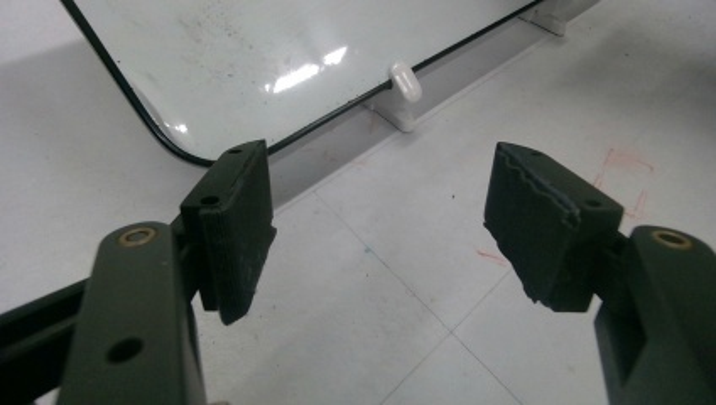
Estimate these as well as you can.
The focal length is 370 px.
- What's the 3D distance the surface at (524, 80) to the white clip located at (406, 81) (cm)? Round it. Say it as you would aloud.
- Eleven centimetres
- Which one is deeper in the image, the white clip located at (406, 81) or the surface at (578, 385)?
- The white clip located at (406, 81)
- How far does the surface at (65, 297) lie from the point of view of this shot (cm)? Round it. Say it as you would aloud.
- Seven centimetres
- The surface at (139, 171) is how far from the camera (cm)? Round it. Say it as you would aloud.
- Nineteen centimetres
